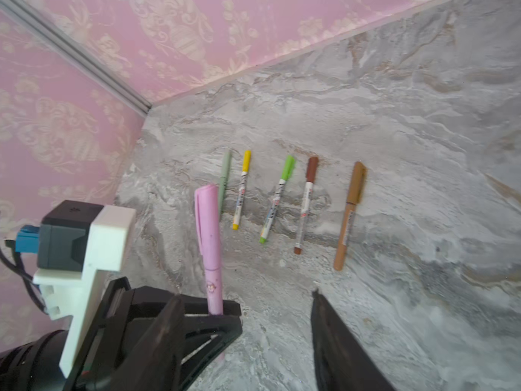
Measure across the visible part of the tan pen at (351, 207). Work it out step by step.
Actual span ≈ 13.7 cm
Edges: (339, 270), (361, 162)
Apparent span = √((361 - 339)² + (270 - 162)²) = 110 px
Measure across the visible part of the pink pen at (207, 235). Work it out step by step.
Actual span ≈ 9.3 cm
Edges: (205, 185), (212, 314)
Apparent span = √((212 - 205)² + (314 - 185)²) = 129 px
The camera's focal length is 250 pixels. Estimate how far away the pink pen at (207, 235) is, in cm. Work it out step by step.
Depth = focal length · actual span / apparent span = 250 · 9.3 / 129 = 18.0 cm
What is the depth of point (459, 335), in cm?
23.9
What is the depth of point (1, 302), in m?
0.560
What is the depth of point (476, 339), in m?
0.232
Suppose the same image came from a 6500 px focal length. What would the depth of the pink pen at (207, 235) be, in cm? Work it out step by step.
Depth = focal length · actual span / apparent span = 6500 · 9.3 / 129 = 468.6 cm
